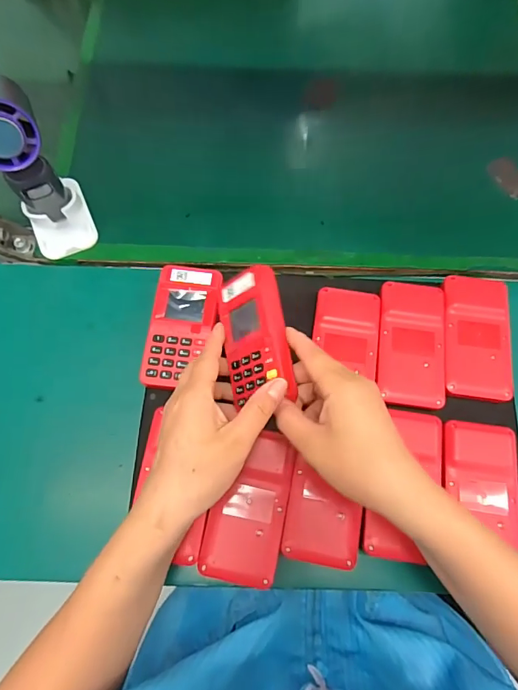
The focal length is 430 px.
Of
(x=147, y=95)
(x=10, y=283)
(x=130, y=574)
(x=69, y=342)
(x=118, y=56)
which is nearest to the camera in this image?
(x=130, y=574)

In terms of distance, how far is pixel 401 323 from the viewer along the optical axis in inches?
16.48

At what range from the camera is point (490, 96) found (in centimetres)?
57.9

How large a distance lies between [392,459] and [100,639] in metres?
0.21

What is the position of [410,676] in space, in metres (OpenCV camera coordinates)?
(0.112, 0.246, 0.323)

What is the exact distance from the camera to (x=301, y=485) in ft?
1.20

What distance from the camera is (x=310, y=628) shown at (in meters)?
0.37

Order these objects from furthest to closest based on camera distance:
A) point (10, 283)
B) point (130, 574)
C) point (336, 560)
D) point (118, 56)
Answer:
point (118, 56) > point (10, 283) > point (336, 560) > point (130, 574)

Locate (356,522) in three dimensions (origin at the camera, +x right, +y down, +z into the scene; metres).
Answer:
(0.080, 0.146, 0.356)

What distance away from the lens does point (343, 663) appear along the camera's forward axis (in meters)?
0.34

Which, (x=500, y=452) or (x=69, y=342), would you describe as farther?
(x=69, y=342)

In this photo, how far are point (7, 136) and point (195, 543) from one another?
1.143 ft

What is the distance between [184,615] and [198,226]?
2.297 ft

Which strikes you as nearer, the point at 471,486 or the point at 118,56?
the point at 471,486

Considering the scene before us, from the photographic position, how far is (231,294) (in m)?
0.39

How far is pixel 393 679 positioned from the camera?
328 millimetres

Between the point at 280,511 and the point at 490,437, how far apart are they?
0.636ft

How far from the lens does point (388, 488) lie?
0.895 feet

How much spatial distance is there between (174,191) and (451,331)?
660 millimetres

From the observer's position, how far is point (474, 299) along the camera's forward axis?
42.6 cm

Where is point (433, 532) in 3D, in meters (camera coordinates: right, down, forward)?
(0.106, 0.114, 0.264)

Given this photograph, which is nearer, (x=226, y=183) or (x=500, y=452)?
(x=500, y=452)
